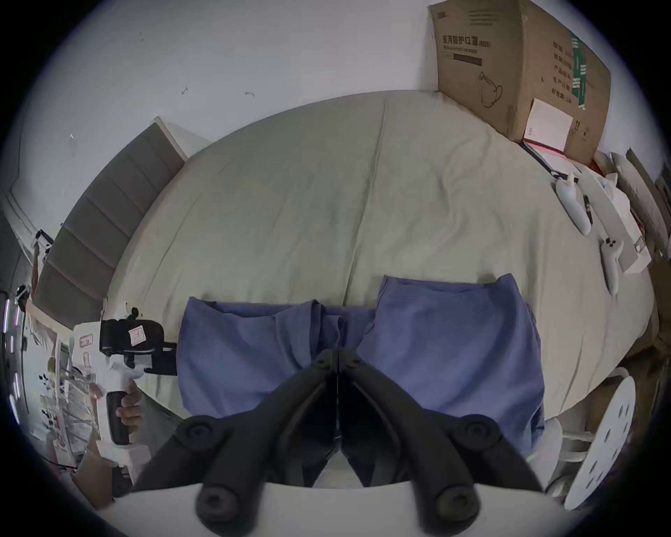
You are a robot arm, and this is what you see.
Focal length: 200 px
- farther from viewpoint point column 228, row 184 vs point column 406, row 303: point column 228, row 184
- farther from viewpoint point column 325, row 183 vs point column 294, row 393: point column 325, row 183
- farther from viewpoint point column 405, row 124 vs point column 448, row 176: point column 405, row 124
